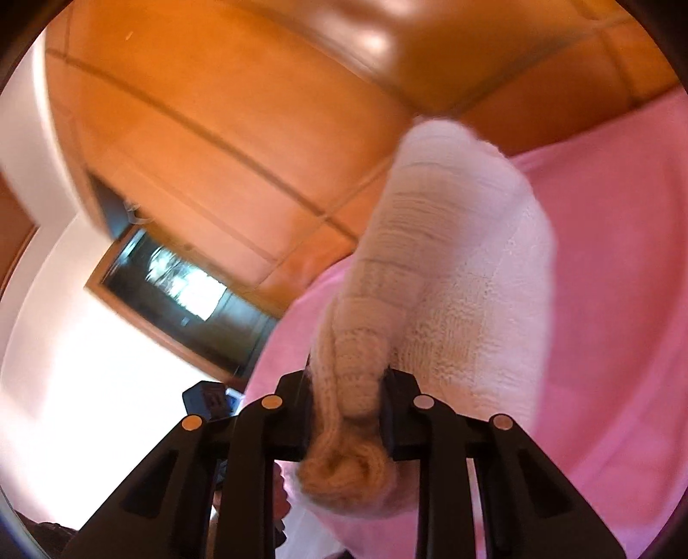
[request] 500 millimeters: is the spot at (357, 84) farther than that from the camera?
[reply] No
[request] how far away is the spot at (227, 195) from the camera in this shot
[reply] Roughly 697 millimeters.
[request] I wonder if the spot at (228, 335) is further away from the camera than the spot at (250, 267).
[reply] Yes
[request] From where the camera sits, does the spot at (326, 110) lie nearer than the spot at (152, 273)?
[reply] Yes
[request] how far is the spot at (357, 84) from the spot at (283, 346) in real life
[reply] That's roughly 679 millimeters.
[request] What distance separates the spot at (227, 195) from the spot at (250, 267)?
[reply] About 365 millimeters, straight-line.
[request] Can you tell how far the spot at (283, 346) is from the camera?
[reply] About 746 millimeters from the camera.
